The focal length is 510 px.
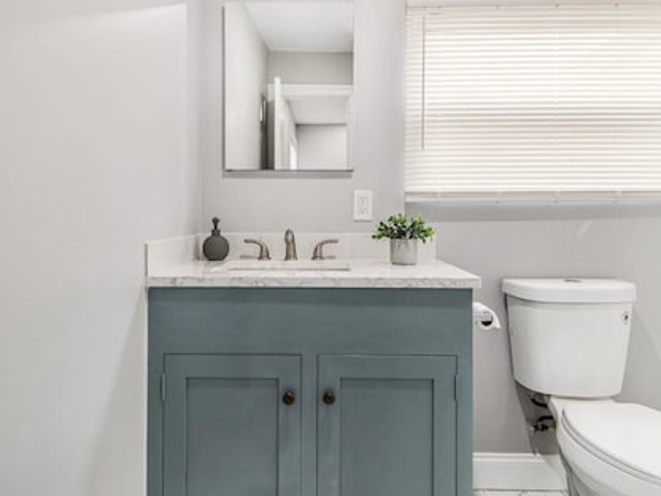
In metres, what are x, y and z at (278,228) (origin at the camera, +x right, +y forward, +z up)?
(-0.22, 2.13, 0.09)

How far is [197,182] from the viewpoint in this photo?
204cm

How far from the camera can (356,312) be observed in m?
1.52

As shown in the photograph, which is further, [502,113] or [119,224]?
[502,113]

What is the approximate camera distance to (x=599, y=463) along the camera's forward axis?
59.7 inches

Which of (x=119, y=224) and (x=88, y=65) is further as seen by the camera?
(x=119, y=224)

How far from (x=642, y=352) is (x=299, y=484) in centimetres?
155

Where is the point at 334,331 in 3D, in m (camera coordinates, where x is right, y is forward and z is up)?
(0.01, 1.53, -0.24)

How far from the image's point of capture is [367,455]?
1.54 metres

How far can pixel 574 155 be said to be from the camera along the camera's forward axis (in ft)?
6.93

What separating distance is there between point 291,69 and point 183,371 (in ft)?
4.14

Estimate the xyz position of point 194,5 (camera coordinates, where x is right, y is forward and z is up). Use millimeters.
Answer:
(-528, 1916, 942)

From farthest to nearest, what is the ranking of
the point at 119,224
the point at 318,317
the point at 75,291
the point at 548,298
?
the point at 548,298 > the point at 318,317 > the point at 119,224 > the point at 75,291

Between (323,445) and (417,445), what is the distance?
0.90 feet

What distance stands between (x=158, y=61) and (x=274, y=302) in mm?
823

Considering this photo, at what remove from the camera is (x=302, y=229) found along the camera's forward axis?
213 centimetres

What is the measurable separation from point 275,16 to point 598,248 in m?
1.65

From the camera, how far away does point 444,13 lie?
81.0 inches

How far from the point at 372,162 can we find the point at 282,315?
2.89 ft

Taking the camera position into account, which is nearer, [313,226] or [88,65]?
[88,65]

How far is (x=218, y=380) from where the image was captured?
1.53 meters

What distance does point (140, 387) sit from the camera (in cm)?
149

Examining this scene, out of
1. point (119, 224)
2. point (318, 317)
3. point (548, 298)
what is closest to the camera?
point (119, 224)
